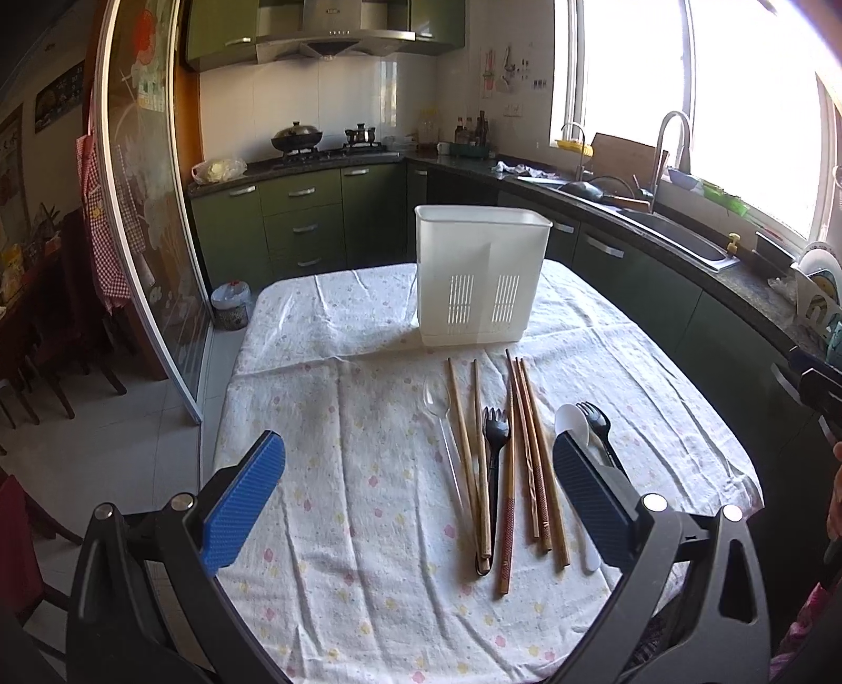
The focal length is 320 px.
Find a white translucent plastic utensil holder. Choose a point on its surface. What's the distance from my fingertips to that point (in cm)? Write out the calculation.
Where the fingertips would meet: at (417, 429), depth: about 13.1 cm
White translucent plastic utensil holder: at (482, 277), depth: about 33.9 cm
Forward = object depth - fingertip depth = 33.9 - 13.1 = 20.8 cm
Right of the fingertips: about 6.9 cm
Down from the fingertips: about -10.8 cm
Total distance = sqrt(forward^2 + right^2 + down^2) = sqrt(20.8^2 + 6.9^2 + (-10.8)^2) = 24.4 cm
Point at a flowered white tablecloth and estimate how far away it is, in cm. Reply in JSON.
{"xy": [342, 474], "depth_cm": 25.5}
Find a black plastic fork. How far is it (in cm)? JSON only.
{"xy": [495, 453], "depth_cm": 26.9}
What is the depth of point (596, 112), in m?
1.141
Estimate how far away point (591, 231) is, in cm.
76.2
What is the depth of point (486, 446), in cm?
27.6
